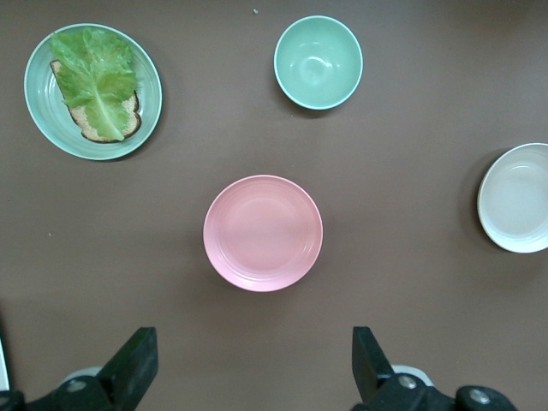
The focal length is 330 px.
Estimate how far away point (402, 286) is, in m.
0.610
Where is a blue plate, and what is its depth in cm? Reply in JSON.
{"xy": [50, 115], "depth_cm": 50.6}
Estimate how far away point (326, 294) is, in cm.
60.1
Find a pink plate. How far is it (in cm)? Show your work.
Pixel: (263, 231)
Opposite edges: (204, 233), (322, 233)
Apparent size = 322 - 204 = 118 px
True size: about 19.7 cm
Distance from the camera = focal length * true size / apparent size = 330 * 19.7 / 118 = 55.1 cm
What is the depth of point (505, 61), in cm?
57.1
